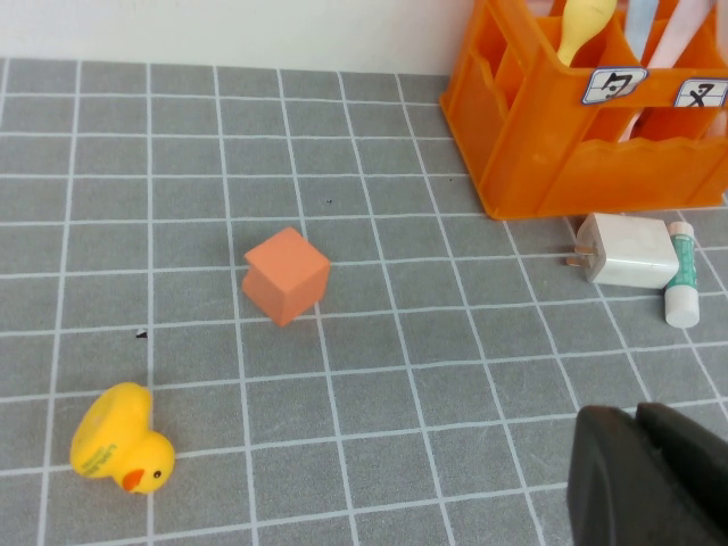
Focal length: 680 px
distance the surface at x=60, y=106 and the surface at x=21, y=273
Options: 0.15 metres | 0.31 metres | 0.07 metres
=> 0.15 metres
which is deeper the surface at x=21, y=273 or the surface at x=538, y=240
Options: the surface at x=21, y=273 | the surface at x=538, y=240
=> the surface at x=538, y=240
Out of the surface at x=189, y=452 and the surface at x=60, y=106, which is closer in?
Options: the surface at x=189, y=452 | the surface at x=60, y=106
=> the surface at x=189, y=452
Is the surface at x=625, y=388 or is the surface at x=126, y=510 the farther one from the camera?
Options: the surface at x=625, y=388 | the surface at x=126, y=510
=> the surface at x=625, y=388
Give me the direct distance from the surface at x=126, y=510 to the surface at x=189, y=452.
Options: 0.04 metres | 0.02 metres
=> 0.04 metres
